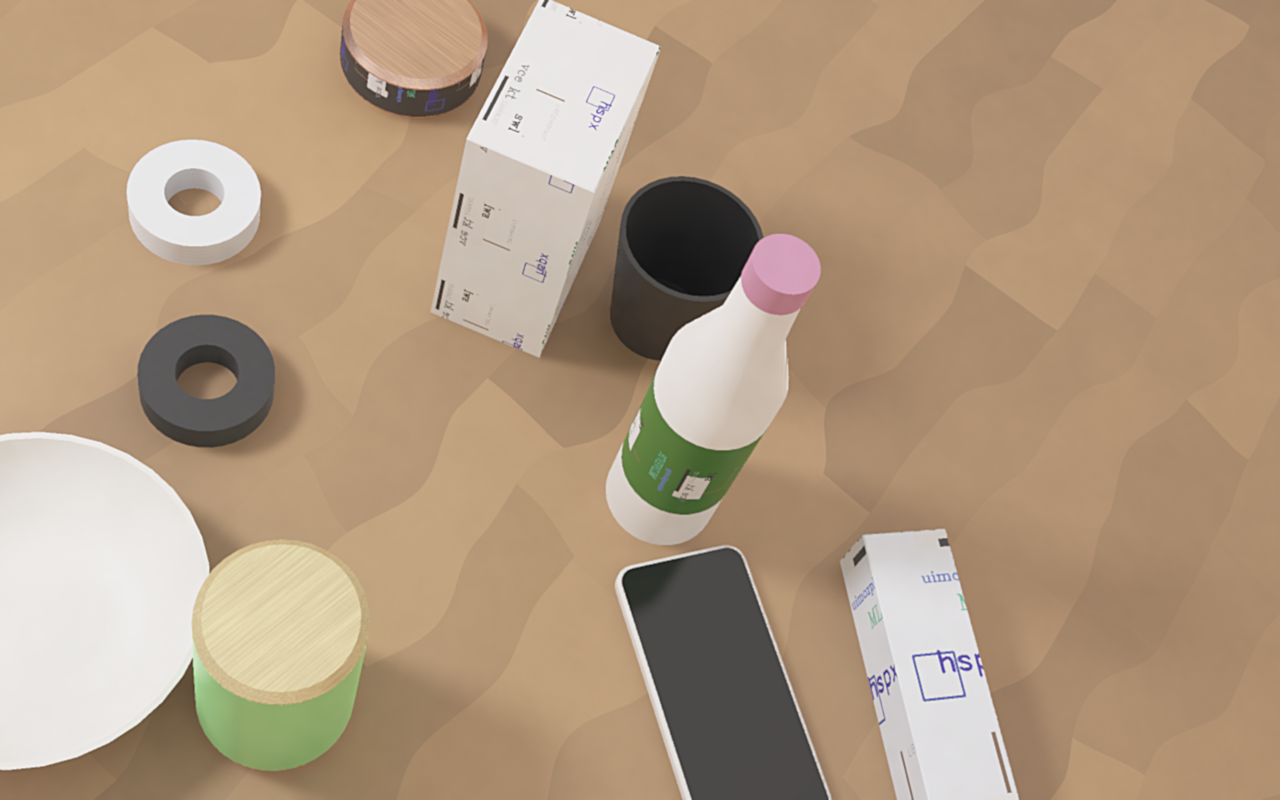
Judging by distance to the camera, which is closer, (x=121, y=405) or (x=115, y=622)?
(x=115, y=622)

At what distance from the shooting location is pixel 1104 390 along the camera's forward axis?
971 millimetres

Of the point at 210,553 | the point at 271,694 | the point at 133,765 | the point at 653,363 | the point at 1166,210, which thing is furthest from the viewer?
the point at 1166,210

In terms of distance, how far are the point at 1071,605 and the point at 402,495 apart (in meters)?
0.374

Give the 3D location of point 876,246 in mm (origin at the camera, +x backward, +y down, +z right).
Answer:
(-985, -94, 145)

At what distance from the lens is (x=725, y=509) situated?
87.6 cm

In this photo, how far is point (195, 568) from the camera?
29.90 inches

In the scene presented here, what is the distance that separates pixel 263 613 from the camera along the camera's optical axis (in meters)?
0.678

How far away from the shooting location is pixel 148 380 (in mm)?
816

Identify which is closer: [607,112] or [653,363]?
[607,112]

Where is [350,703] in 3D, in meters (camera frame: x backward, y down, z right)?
(-0.736, 0.139, -0.133)

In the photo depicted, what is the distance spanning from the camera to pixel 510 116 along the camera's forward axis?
30.22 inches

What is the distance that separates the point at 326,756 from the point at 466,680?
0.077m

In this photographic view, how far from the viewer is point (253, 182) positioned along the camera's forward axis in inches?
34.85

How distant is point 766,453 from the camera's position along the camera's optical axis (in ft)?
2.946

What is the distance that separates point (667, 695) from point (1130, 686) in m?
0.264

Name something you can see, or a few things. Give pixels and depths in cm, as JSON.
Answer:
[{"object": "can", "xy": [413, 54], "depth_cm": 93.1}, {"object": "bottle", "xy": [712, 399], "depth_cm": 72.9}]

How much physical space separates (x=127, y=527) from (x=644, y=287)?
0.936 feet
